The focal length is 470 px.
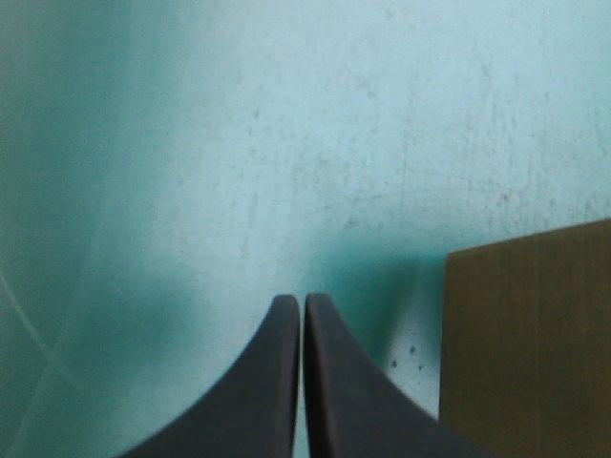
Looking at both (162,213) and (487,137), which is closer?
(162,213)

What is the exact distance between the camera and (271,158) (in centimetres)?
25.6

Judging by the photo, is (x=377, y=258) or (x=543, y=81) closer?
(x=377, y=258)

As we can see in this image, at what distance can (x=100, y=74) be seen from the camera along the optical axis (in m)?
0.232

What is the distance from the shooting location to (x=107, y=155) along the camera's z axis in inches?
8.94

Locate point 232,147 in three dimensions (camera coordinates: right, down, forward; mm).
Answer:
(-37, -31, 249)

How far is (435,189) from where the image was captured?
0.952 ft

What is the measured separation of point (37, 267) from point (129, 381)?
65mm

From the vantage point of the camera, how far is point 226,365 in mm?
232

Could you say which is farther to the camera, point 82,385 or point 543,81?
point 543,81

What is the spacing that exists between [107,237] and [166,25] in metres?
0.113

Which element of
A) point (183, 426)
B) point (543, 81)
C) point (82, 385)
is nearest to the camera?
point (183, 426)

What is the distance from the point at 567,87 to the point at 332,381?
0.342 meters

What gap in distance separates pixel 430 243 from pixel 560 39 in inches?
7.59

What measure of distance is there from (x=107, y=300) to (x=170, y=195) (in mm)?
57

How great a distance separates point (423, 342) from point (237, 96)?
173 millimetres

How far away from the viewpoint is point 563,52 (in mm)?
346

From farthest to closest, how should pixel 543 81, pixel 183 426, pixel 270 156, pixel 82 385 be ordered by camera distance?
pixel 543 81 > pixel 270 156 > pixel 82 385 > pixel 183 426

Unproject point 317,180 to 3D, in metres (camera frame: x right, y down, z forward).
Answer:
(0.009, -0.014, 0.263)

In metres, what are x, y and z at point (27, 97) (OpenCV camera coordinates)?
(-0.126, -0.050, 0.219)

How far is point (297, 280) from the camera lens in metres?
0.251

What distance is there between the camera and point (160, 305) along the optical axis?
0.739 feet

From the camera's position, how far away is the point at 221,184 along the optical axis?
0.802ft
